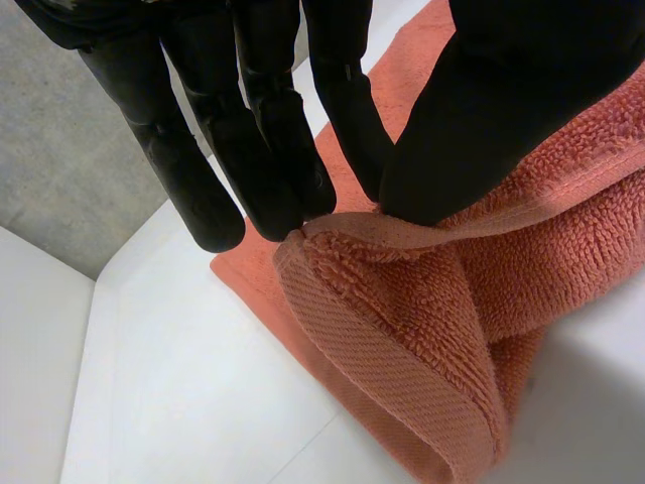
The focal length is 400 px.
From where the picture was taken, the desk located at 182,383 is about 28.5 cm away.
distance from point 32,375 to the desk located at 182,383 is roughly 21.0 cm
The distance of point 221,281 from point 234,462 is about 16.2 cm.
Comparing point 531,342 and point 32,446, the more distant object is point 32,446.
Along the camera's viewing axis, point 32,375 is 38.4 cm out.
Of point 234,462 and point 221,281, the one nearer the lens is point 234,462.
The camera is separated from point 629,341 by 13.4 cm.
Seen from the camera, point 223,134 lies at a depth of 11.8 cm.
